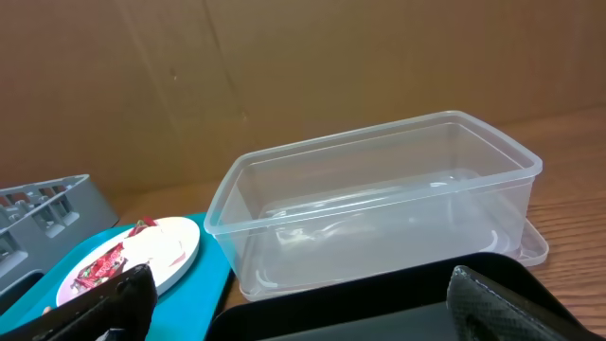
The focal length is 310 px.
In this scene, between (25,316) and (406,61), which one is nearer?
(25,316)

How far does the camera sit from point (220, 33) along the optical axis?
1.758 feet

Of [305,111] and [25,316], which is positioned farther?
[305,111]

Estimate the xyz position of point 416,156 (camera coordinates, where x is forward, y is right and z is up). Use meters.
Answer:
(0.436, 0.164, 0.018)

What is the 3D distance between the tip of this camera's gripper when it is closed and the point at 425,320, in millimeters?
225

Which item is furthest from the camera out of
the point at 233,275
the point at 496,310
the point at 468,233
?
the point at 233,275

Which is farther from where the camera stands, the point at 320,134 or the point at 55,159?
the point at 55,159

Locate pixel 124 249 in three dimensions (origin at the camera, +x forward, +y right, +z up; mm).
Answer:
(431, -248, -113)

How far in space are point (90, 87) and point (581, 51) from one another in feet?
2.926

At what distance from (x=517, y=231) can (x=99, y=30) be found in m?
0.693

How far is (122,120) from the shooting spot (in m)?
0.622

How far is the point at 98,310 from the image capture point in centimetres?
6.9

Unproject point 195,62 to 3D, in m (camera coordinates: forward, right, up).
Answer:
(0.561, -0.192, 0.195)

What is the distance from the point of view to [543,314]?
6.4cm

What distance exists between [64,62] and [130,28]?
6.08 inches

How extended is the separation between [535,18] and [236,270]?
0.599m

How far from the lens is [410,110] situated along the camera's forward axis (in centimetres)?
57.7

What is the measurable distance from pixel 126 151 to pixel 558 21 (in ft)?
2.736

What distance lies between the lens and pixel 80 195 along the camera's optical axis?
20.81 inches

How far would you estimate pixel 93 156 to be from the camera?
66.7 cm

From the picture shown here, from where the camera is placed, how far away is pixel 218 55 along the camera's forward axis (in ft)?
1.813

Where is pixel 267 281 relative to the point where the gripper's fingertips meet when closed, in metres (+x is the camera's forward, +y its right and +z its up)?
(0.254, -0.037, -0.093)

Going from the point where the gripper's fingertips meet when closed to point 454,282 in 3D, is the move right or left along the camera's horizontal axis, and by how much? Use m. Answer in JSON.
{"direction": "right", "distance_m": 0.047}

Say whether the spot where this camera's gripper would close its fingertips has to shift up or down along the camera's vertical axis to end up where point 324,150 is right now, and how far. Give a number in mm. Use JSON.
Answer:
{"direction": "up", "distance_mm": 62}

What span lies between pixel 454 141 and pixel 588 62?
1.113ft

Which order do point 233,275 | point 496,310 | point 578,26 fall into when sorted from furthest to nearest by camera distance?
point 578,26 → point 233,275 → point 496,310

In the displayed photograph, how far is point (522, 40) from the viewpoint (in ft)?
1.681
